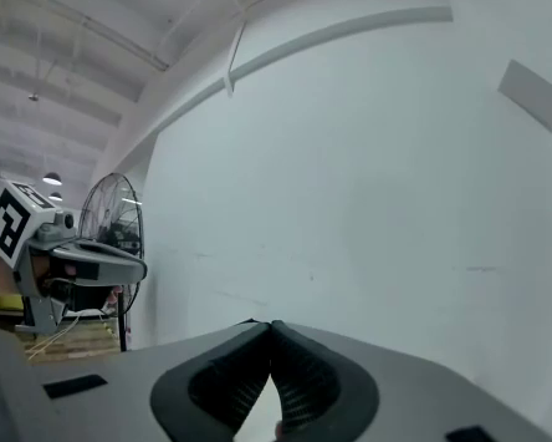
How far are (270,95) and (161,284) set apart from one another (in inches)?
56.45

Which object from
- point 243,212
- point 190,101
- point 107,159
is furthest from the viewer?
point 107,159

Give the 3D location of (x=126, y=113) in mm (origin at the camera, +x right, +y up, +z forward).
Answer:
(-3286, 2397, 3132)

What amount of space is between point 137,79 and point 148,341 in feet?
13.859

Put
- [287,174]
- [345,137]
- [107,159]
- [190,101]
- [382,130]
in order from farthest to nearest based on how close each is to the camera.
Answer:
[107,159] > [190,101] > [287,174] > [345,137] > [382,130]

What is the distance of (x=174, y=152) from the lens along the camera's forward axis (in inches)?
55.83

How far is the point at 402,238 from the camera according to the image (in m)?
0.513

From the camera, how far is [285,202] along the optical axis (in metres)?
0.761

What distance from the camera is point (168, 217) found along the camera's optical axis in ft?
4.154

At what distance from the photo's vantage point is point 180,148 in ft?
4.487

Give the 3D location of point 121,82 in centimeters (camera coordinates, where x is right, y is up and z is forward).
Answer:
(-298.2, 272.5, 250.4)

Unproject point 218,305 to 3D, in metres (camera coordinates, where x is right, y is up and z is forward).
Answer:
(-0.284, -0.418, 0.852)

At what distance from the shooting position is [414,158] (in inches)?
20.74

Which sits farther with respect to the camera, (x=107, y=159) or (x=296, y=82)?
(x=107, y=159)

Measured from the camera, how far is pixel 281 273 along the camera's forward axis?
2.321 ft

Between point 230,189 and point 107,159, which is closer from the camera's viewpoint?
point 230,189

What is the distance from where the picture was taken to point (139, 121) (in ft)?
7.468

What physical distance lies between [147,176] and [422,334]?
7.648 feet

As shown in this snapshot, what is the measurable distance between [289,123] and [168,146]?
1288 mm

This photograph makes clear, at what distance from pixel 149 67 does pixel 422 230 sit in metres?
4.201

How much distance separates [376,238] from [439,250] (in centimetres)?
19.6

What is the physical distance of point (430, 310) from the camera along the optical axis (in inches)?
16.72

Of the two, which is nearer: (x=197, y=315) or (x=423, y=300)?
(x=423, y=300)
